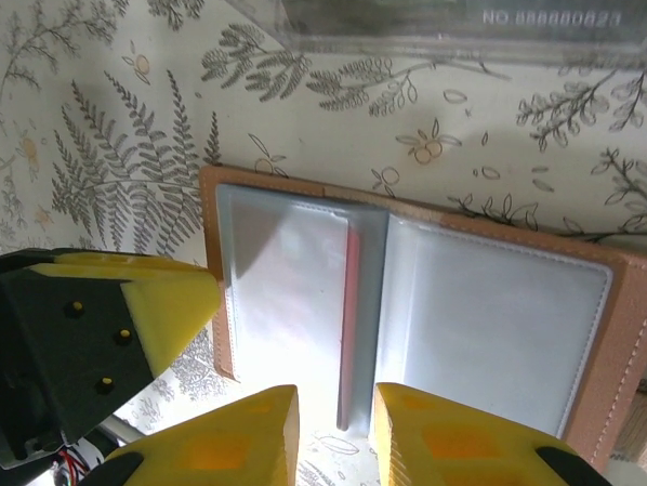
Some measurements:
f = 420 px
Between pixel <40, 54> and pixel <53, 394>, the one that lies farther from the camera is pixel <40, 54>.
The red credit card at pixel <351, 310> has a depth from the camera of 14.7 cm.
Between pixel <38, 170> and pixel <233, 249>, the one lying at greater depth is pixel <38, 170>.
